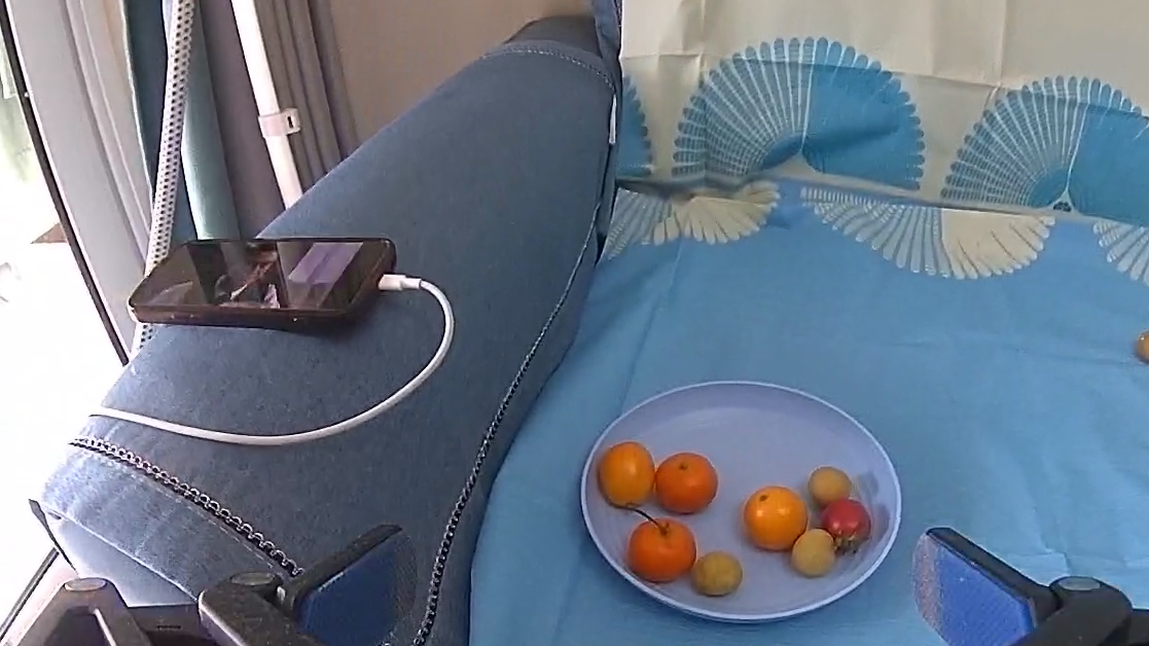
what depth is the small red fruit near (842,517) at ~44.7 centimeters
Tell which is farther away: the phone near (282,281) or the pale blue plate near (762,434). the pale blue plate
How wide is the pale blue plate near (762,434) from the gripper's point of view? ~19.8 centimeters
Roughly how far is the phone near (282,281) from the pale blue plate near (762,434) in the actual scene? ~32.6 centimeters
